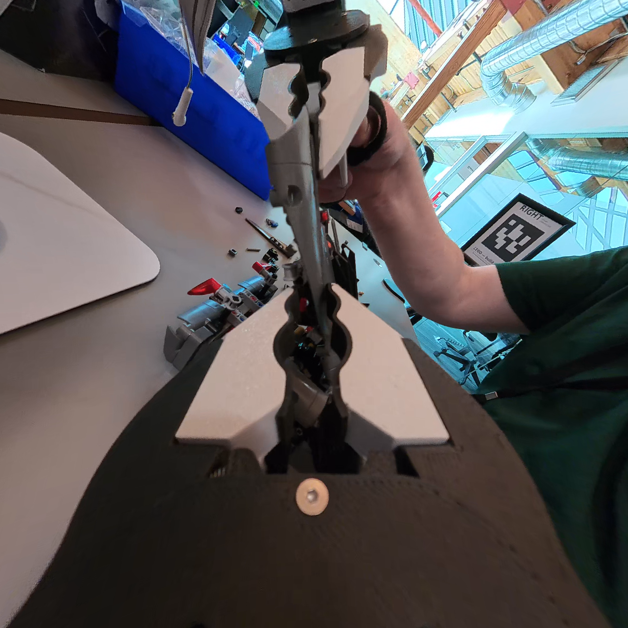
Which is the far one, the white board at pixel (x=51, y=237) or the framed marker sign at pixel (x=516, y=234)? framed marker sign
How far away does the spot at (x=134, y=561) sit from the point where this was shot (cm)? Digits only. 4.2
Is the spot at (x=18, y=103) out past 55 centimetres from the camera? No
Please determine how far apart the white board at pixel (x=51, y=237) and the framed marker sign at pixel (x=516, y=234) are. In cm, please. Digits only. 133.3
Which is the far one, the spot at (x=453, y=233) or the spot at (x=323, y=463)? spot at (x=453, y=233)
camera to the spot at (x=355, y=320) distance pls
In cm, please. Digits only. 10.4
